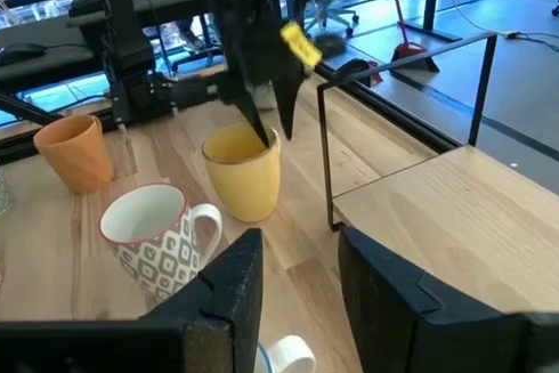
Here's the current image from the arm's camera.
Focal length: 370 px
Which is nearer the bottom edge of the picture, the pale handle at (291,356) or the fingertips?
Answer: The pale handle at (291,356)
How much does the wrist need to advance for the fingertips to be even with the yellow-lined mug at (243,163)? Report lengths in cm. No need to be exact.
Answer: 28 centimeters
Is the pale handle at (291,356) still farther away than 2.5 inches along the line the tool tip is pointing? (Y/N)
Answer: Y
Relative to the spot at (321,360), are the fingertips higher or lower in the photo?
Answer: Higher
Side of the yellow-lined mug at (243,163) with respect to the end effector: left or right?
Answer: Left
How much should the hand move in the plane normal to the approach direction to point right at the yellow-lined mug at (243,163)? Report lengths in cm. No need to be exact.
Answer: Left 4 centimeters, down 7 centimeters
